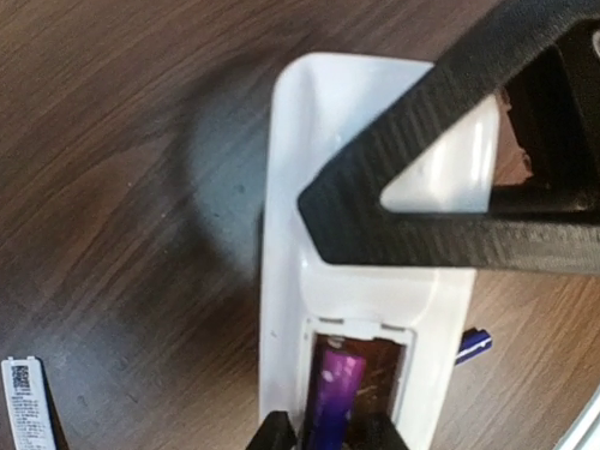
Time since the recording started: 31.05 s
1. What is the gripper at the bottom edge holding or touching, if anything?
Its tips are on either side of a purple cylinder, but it isn't clear whether they are gripping it.
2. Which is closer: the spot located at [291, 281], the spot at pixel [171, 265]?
The spot located at [291, 281] is the nearer one.
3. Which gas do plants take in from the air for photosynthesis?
Carbon dioxide
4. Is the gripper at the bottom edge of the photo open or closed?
It is partly open, with a gap between its two dark tips.
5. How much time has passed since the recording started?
31.05 seconds have passed since the recording started.
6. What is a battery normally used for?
Powering electronic devices
